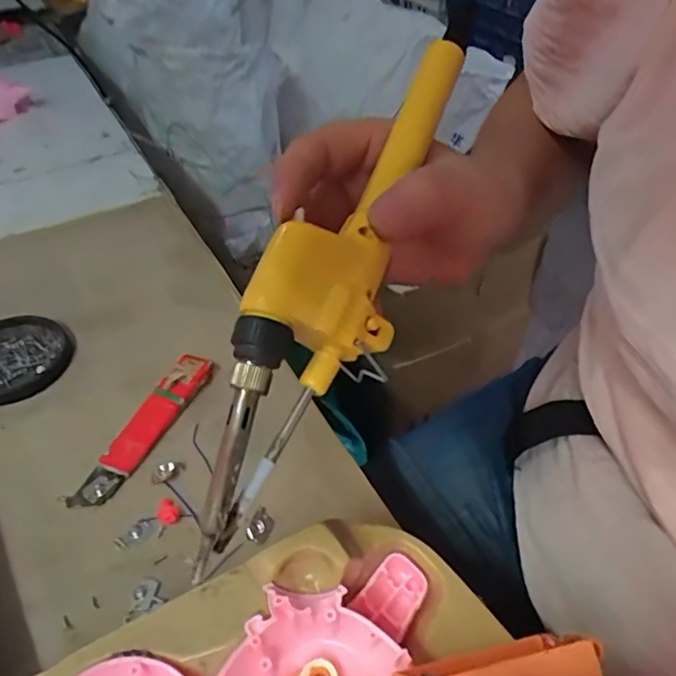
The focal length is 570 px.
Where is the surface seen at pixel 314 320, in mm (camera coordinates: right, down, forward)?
(-8, -6, 183)

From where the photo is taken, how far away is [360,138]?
0.222m

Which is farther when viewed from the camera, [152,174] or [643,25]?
[152,174]

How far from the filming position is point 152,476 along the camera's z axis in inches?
11.57

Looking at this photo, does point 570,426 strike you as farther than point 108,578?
Yes

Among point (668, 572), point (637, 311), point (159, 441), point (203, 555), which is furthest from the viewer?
point (159, 441)

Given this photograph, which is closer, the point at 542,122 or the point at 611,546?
the point at 611,546

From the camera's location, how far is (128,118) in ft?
2.276

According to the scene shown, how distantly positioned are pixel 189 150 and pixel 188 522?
22.79 inches

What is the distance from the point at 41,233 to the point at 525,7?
1.733 m

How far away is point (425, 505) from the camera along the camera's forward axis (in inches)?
14.65

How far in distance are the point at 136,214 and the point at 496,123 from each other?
0.281 m

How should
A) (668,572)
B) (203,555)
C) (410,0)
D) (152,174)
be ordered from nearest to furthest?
(203,555)
(668,572)
(152,174)
(410,0)

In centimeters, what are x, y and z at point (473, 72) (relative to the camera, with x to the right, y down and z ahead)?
(21.7, -42.5, 91.0)

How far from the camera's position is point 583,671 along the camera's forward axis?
16.8 centimetres

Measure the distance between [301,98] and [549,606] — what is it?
35.00 inches

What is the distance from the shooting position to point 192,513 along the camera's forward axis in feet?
0.922

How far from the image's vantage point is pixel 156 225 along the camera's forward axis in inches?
17.78

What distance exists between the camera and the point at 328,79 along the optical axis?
0.986m

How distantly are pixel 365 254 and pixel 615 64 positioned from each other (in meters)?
0.173

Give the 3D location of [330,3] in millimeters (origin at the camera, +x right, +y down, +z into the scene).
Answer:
(-12, -564, 959)

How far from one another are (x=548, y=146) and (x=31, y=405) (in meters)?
0.342

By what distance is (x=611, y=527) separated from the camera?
0.271 m
